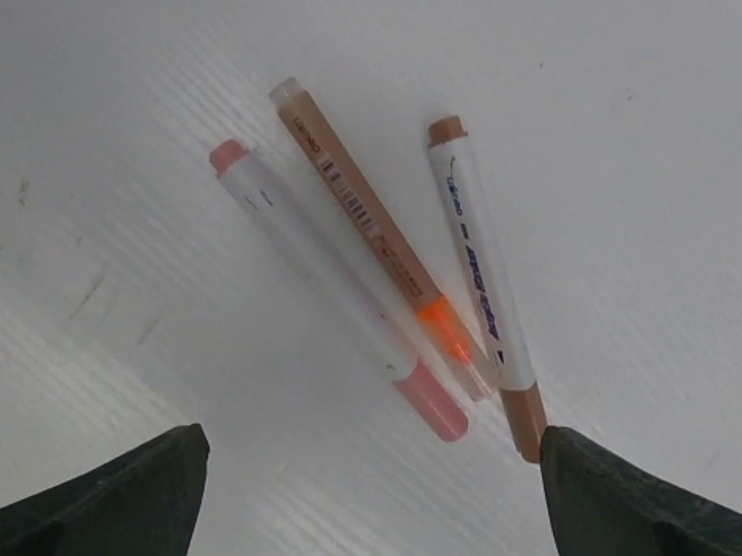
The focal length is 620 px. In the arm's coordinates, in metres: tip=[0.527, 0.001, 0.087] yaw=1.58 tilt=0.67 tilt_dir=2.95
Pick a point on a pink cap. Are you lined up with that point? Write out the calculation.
Pink cap: pixel (421, 389)
Going straight down, the gripper lands at: (350, 374)
Offset right in the picture ~ 0.024 m
Offset up in the picture ~ -0.004 m
Picture right, in the arm's axes = (cos(yaw), sin(yaw)) = (cos(1.58), sin(1.58)) = (-0.009, 1.000)
Picture up, in the arm's axes = (-sin(yaw), cos(yaw)) = (-1.000, -0.009)
Move = offset right * picture right + offset up * picture up = 0.024 * (-0.009, 1.000) + (-0.004) * (-1.000, -0.009) = (0.004, 0.024) m
Target = tip + move = (0.527, 0.001) + (0.004, 0.024) = (0.531, 0.025) m
Length of the move = sqrt(0.004**2 + 0.024**2) = 0.024 m
Lined up (within 0.02 m)? 0.024 >= 0.02, so no
